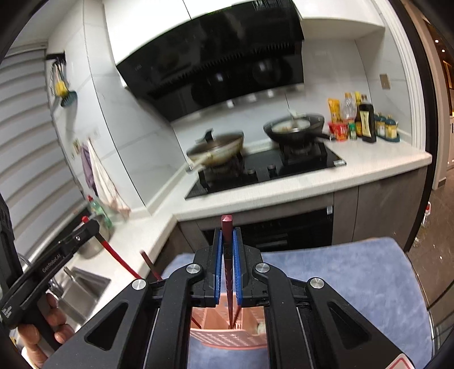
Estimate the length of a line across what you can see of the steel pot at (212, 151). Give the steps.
True size ≈ 30.3 cm
Edge pixels: (186, 152), (243, 142)
Size in pixels = √((243 - 186)² + (152 - 142)²) = 58 px
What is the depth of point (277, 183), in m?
0.68
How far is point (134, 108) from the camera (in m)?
0.78
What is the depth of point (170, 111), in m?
0.98
